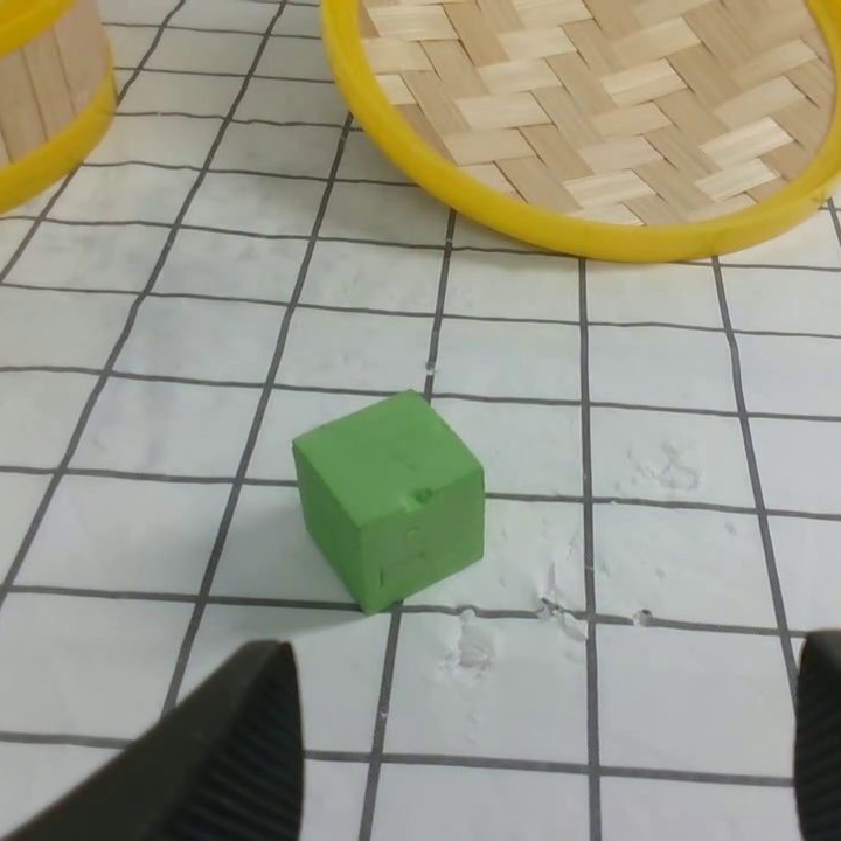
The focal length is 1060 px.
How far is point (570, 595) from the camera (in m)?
0.268
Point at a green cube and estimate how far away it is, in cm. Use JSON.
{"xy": [384, 463], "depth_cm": 25.0}
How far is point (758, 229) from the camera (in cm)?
38.3
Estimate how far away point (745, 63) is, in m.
0.443
